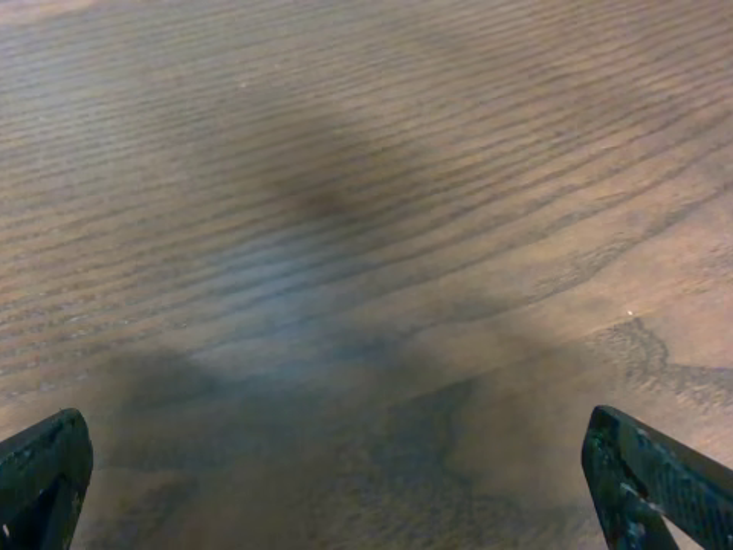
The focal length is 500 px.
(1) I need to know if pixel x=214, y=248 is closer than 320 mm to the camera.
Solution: yep
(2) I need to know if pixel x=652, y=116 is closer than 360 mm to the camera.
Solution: yep
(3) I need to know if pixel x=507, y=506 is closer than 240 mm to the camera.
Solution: yep
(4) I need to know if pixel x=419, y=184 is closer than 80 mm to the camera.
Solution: nope
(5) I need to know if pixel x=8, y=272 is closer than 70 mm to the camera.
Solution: nope
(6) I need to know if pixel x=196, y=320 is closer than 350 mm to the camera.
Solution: yep
